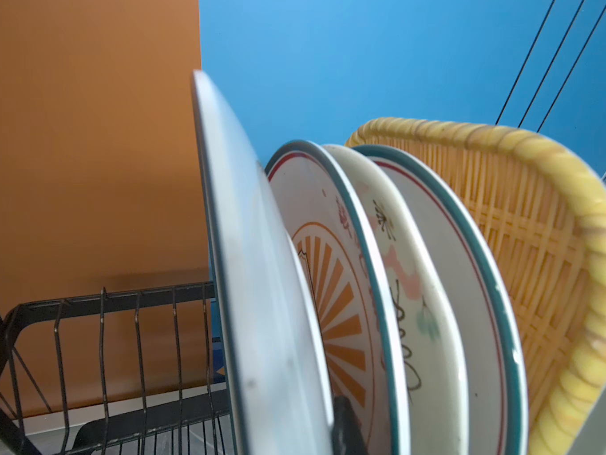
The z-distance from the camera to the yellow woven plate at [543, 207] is 0.11m.
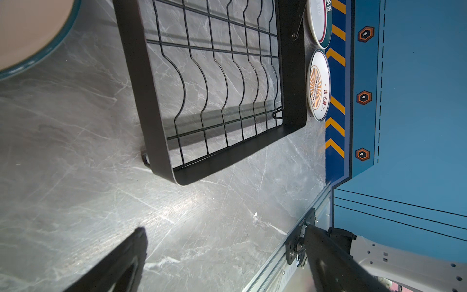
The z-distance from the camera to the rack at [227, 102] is 0.26m.
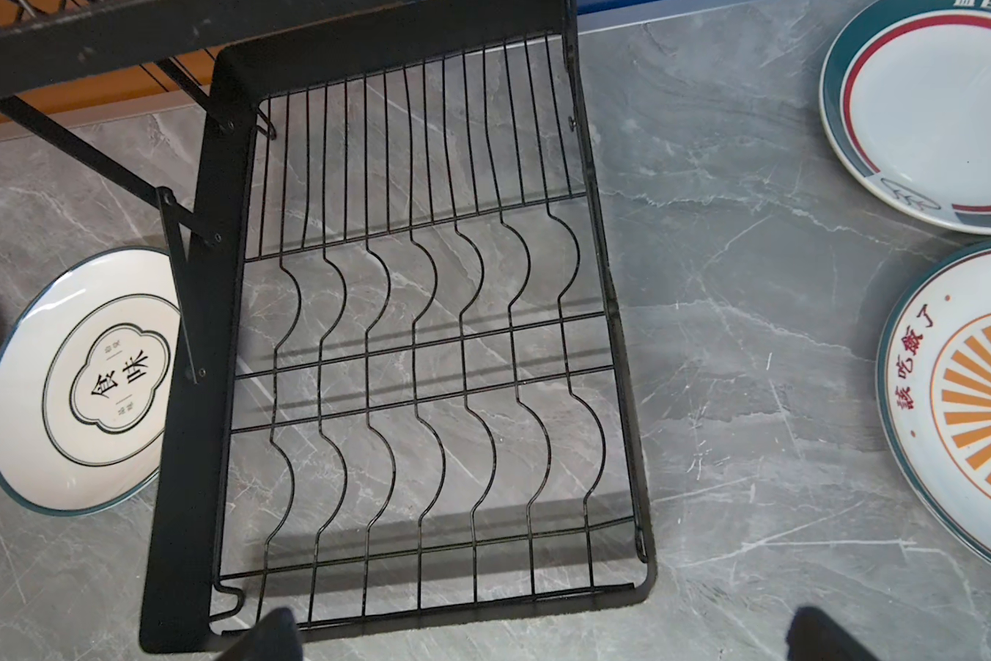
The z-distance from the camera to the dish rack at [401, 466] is 0.35m.
